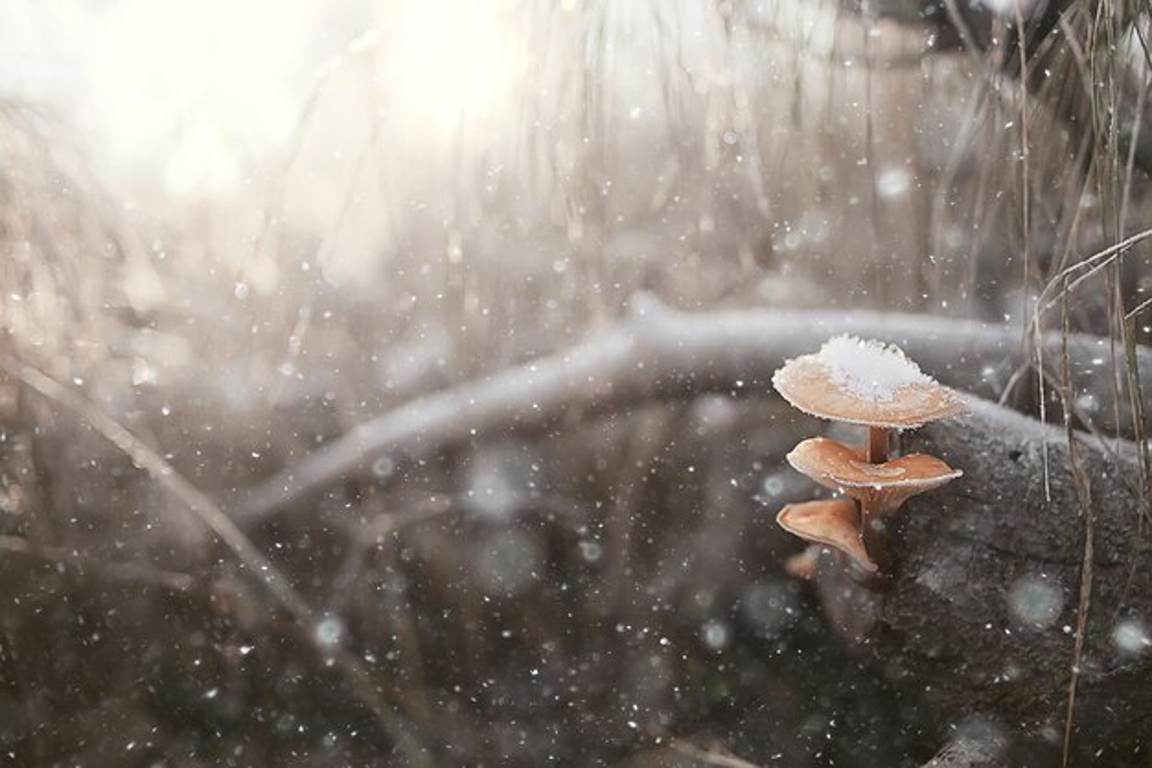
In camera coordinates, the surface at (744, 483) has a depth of 49.1 centimetres.
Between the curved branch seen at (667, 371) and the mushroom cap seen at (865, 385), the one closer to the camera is the mushroom cap.
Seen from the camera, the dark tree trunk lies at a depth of 40.0 centimetres.
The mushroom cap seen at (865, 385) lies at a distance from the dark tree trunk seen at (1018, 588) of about 8.9 centimetres.
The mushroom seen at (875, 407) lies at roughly 35.6 centimetres from the camera.
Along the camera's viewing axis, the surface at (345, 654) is 53.7 centimetres out.
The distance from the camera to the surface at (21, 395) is 54.2 centimetres.
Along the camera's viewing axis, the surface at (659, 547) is 52.9 centimetres out.
